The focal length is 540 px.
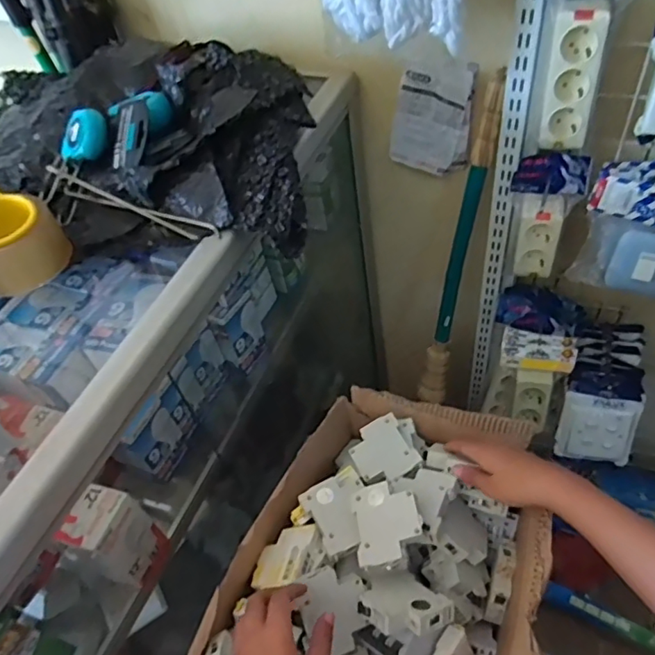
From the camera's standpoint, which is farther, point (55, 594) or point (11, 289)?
point (55, 594)

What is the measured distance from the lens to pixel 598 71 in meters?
0.635

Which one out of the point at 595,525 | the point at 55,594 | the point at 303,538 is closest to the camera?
the point at 595,525

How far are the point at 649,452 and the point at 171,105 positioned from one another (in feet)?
4.077

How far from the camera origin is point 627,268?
700 mm

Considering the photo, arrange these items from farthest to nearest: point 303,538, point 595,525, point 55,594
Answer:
1. point 55,594
2. point 303,538
3. point 595,525

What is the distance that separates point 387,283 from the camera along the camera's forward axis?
3.796 feet

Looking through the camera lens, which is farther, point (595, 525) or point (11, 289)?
point (11, 289)

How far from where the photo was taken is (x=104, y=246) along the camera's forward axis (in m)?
0.608

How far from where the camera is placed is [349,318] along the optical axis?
115.9cm

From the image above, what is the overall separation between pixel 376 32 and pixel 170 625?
95.1 centimetres

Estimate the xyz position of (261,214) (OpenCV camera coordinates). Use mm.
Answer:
(-68, -117, 598)

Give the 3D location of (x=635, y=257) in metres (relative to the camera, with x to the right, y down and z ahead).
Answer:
(0.402, -0.089, 0.689)

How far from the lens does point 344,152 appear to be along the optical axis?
0.903 metres

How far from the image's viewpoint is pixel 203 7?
90.0cm

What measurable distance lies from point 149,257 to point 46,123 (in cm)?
19.9

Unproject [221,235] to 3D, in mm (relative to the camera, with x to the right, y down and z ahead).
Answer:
(-110, -95, 598)

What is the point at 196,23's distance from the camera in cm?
92.1

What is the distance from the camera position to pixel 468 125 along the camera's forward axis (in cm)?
82.5

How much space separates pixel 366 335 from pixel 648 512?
2.472ft

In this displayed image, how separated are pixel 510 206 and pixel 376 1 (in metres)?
0.337

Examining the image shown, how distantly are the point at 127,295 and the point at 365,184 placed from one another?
49.1 cm
